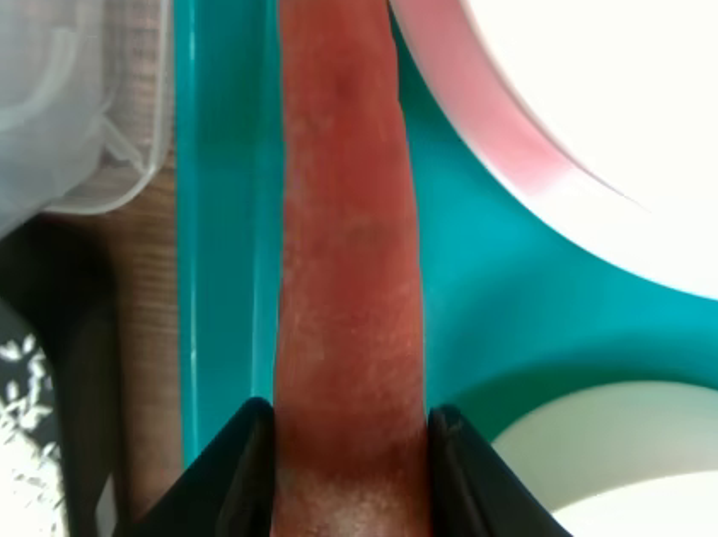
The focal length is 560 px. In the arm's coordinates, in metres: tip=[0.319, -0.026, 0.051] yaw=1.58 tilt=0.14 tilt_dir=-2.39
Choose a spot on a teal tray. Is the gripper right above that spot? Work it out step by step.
Teal tray: at (550, 324)
Spot straight below the gripper: (347, 427)
Error right in the picture ≈ 0.048 m
Error up in the picture ≈ -0.008 m (measured parallel to the ground, though from here the point appears above the landing spot)
Picture right, in the arm's axes = (cos(yaw), sin(yaw)) = (cos(1.58), sin(1.58)) = (-0.009, 1.000)
Picture up, in the arm's axes = (-sin(yaw), cos(yaw)) = (-1.000, -0.009)
Move = error right × picture right + error up × picture up = 0.048 × (-0.009, 1.000) + (-0.008) × (-1.000, -0.009) = (0.008, 0.048) m
Goal = tip + move = (0.319, -0.026) + (0.008, 0.048) = (0.327, 0.022) m
Distance to move = √(0.008² + 0.048²) = 0.049 m
Lined up (within 0.02 m)? 0.049 ≥ 0.02, so no
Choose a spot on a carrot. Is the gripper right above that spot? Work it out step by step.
Carrot: at (348, 352)
Spot straight below the gripper: (347, 427)
Error right in the picture ≈ 0.001 m
Error up in the picture ≈ 0.019 m
Picture right, in the arm's axes = (cos(yaw), sin(yaw)) = (cos(1.58), sin(1.58)) = (-0.009, 1.000)
Picture up, in the arm's axes = (-sin(yaw), cos(yaw)) = (-1.000, -0.009)
Move = error right × picture right + error up × picture up = 0.001 × (-0.009, 1.000) + 0.019 × (-1.000, -0.009) = (-0.019, 0.001) m
Goal = tip + move = (0.319, -0.026) + (-0.019, 0.001) = (0.300, -0.025) m
Distance to move = √((-0.019)² + 0.001²) = 0.019 m
Lined up (within 0.02 m)? 0.019 < 0.02, so yes
